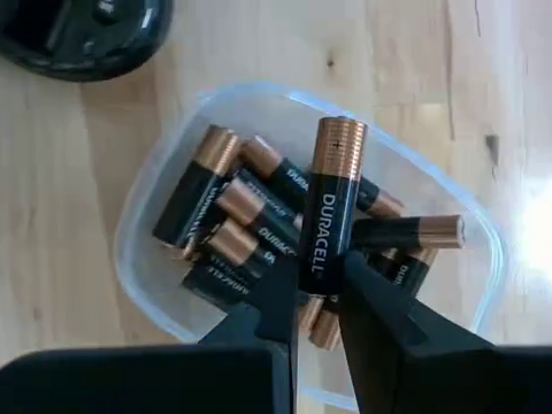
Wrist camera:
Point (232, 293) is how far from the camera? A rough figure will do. 15 cm.
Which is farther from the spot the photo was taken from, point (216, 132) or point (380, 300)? Point (216, 132).
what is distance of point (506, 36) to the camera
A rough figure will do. 20 cm.
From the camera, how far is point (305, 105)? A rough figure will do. 18 cm.
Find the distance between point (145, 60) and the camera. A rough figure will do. 15 cm.
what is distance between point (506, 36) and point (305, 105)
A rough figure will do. 12 cm.
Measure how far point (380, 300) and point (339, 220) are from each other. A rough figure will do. 3 cm.
